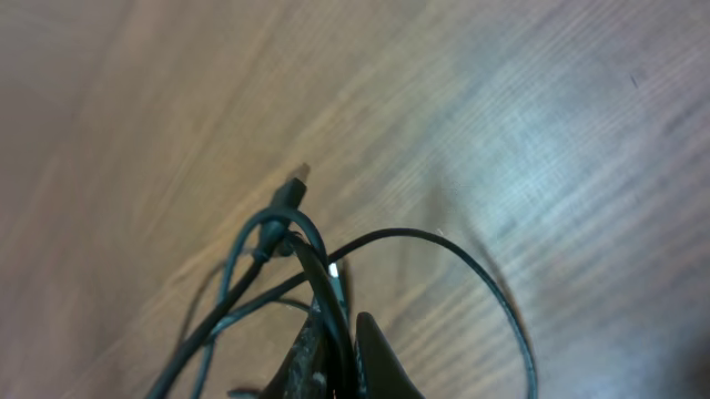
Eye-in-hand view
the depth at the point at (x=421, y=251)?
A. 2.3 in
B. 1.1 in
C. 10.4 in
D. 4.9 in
C

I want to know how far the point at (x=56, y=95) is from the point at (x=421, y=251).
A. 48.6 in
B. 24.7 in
B

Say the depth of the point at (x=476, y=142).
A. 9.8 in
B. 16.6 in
A

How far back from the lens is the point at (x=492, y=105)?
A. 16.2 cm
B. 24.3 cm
B

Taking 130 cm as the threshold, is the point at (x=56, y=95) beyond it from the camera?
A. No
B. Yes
A

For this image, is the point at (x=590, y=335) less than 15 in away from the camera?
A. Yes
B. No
A

